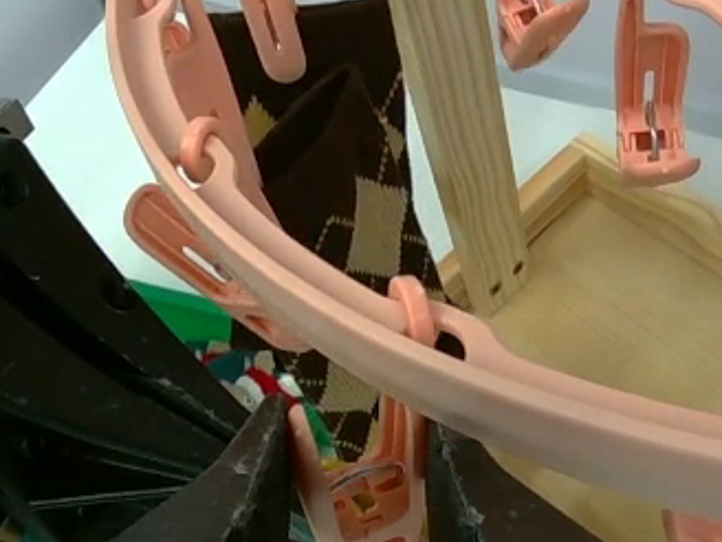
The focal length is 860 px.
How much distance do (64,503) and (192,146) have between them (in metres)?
0.102

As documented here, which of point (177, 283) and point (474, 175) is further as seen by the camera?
point (177, 283)

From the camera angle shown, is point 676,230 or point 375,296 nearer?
point 375,296

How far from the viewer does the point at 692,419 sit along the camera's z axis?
0.111 metres

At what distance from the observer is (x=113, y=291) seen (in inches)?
7.77

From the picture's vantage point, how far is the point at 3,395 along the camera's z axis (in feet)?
0.568

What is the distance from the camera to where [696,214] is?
21.82 inches

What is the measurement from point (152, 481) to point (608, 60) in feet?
1.912

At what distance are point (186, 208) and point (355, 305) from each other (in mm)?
38

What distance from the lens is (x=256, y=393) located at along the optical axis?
0.591m

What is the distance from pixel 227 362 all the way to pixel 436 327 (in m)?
0.490

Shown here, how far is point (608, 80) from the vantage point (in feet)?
2.288

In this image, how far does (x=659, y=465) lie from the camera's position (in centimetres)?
11.1

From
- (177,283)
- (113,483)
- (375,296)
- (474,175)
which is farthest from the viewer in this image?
(177,283)

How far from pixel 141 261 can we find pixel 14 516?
51.6cm

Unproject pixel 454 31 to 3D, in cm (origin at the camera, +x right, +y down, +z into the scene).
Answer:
(4.4, -11.3, 41.1)

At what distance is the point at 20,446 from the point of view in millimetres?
199

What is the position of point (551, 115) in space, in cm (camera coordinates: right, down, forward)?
(15.4, -12.5, 69.7)

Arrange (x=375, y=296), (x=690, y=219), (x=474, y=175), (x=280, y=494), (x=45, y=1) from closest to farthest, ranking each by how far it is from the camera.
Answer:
1. (x=280, y=494)
2. (x=375, y=296)
3. (x=474, y=175)
4. (x=690, y=219)
5. (x=45, y=1)

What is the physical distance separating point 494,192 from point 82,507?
349 mm

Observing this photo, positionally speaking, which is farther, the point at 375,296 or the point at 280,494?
the point at 375,296

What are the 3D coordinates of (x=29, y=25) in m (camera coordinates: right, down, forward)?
(-0.349, -0.258, 0.913)

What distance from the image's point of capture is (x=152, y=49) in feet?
0.575
